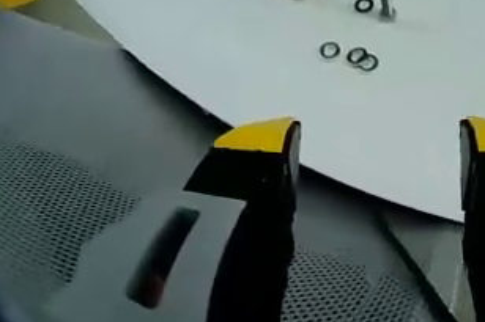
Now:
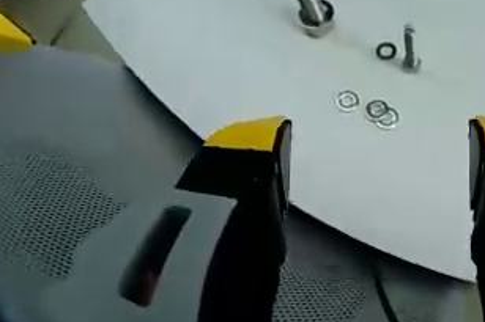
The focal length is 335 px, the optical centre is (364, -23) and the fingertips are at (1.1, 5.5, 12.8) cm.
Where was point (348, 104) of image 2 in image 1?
[330, 54]
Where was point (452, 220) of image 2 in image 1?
[440, 161]
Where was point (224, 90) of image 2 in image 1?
[214, 55]
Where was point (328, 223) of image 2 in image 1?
[325, 174]
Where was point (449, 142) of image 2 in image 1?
[429, 83]
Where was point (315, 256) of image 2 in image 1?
[315, 207]
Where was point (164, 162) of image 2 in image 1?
[163, 140]
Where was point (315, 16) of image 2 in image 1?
out of view
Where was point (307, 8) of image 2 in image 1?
out of view
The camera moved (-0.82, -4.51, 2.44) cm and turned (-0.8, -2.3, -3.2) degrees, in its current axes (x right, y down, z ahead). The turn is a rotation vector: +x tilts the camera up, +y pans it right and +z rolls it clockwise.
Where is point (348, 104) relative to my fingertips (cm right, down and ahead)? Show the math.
In image 1: (330, 54)
Lens distortion: too large to triangulate
Estimated depth ≈ 27.4 cm
Right of the camera ≈ -1.4 cm
Down from the camera ≈ 11.0 cm
Offset = (right, down, depth) − fingertips = (-1.4, 11.0, 27.4) − (1.1, 5.5, 12.8) = (-2.5, 5.5, 14.6) cm
Between the fingers? no
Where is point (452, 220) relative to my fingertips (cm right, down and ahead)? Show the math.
In image 1: (440, 161)
Lens distortion: too large to triangulate
Estimated depth ≈ 19.4 cm
Right of the camera ≈ 6.5 cm
Down from the camera ≈ 18.2 cm
Offset = (right, down, depth) − fingertips = (6.5, 18.2, 19.4) − (1.1, 5.5, 12.8) = (5.4, 12.7, 6.6) cm
Between the fingers? no
